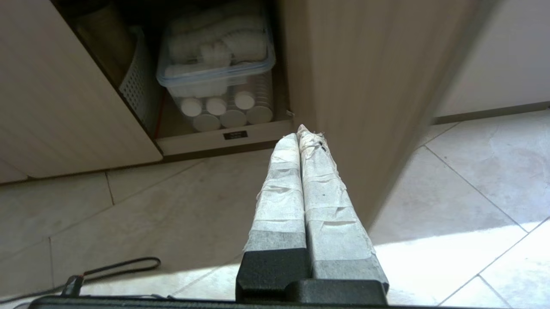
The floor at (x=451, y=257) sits 68 centimetres from the camera.
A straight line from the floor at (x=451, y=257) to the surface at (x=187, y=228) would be 69 centimetres long.
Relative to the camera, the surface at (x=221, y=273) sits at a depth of 70 centimetres.
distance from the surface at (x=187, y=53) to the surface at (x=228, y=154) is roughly 33 centimetres
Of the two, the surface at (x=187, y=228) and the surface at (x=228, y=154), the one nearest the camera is the surface at (x=187, y=228).
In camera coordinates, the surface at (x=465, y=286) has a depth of 64 centimetres.
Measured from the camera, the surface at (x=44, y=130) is 70 centimetres away.
